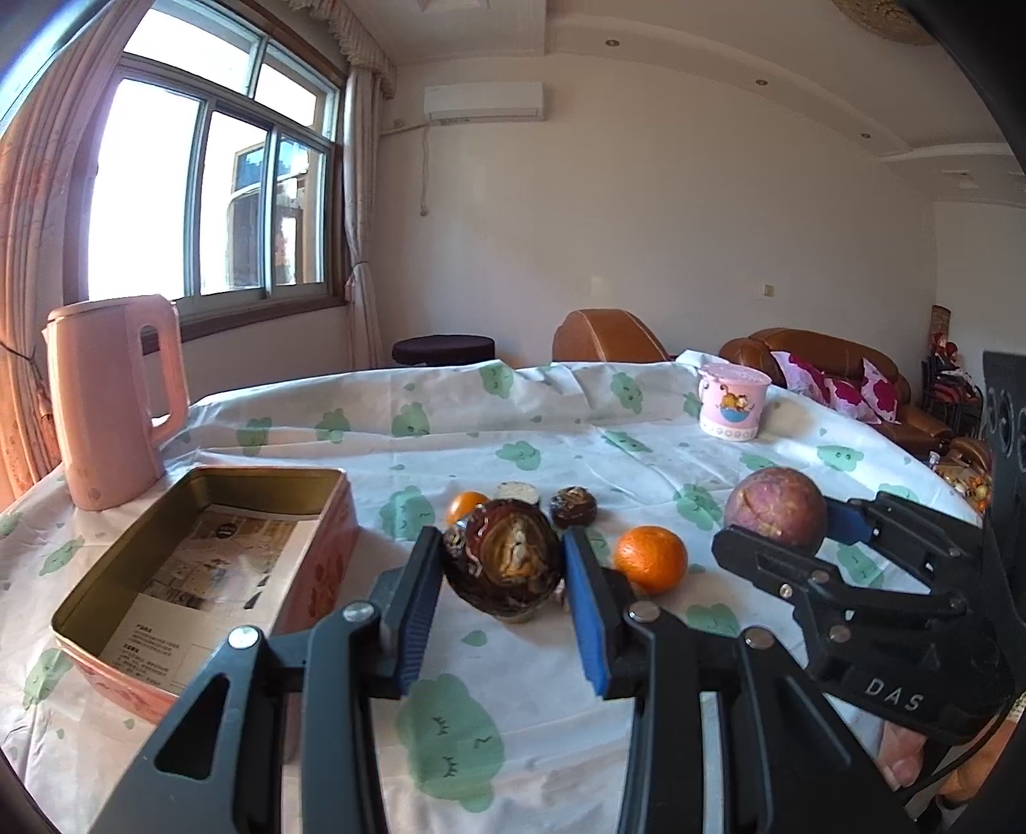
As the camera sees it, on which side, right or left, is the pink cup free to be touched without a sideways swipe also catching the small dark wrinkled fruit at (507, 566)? Right.
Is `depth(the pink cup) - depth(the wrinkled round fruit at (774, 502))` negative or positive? Positive.
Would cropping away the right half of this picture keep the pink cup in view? No.
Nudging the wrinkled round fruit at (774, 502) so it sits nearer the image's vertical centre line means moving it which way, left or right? Left.
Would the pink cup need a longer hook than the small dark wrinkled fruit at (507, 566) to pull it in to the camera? Yes.
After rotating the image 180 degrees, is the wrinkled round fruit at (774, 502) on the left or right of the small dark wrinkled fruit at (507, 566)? Left.
